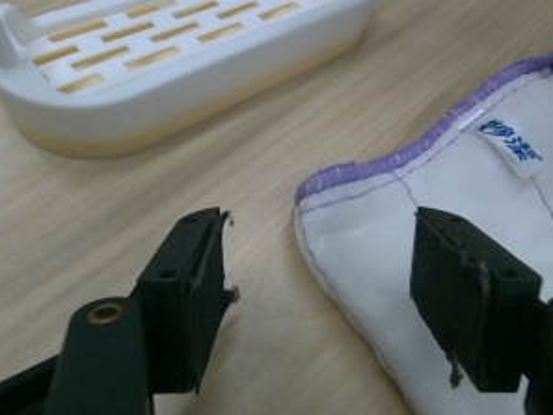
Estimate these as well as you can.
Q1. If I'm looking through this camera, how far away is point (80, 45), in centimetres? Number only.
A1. 15.2

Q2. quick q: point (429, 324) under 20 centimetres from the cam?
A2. Yes.

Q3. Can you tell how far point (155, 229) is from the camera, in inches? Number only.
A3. 5.1

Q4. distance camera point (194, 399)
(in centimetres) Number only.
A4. 10.5

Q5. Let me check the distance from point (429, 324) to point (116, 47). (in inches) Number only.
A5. 5.7

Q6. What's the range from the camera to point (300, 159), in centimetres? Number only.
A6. 15.2

